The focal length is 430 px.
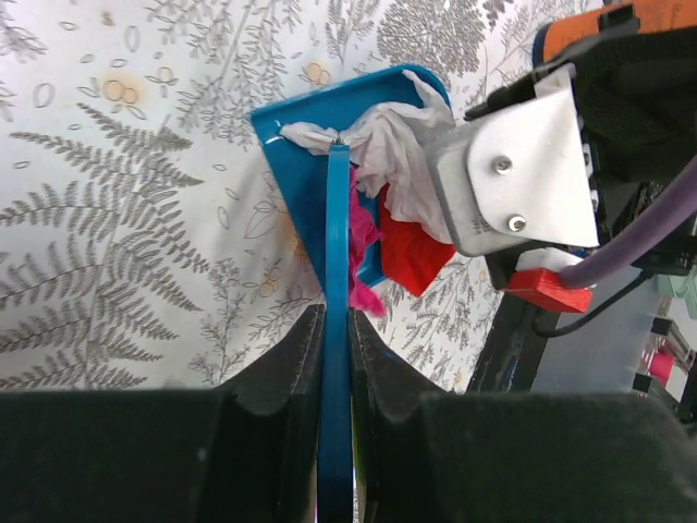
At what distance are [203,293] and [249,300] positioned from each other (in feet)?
0.093

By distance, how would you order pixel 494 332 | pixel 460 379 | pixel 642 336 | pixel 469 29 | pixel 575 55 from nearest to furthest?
1. pixel 575 55
2. pixel 469 29
3. pixel 460 379
4. pixel 494 332
5. pixel 642 336

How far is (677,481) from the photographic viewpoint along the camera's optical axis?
1.17 inches

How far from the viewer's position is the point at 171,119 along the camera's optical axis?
0.204m

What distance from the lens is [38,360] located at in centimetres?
18.6

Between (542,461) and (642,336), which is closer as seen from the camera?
(542,461)

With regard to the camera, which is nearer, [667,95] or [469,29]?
[667,95]

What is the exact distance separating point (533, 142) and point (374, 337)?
77 millimetres

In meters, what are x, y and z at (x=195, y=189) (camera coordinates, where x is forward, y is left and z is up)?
(0.216, 0.073, 0.039)

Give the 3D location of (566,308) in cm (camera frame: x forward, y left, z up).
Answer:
(12.9, -6.9, -1.3)

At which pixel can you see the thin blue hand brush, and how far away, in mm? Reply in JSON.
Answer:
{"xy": [335, 241], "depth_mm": 133}

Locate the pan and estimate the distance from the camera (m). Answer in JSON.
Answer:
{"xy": [294, 177], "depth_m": 0.246}

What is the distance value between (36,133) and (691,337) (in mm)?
1077

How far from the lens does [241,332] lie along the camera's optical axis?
0.246 m

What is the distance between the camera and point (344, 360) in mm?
116

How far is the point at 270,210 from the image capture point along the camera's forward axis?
0.245 m

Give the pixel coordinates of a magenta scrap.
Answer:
[363,245]

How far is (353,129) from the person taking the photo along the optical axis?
0.235m

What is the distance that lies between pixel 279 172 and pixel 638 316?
2.317 ft

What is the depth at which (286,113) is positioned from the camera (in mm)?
235
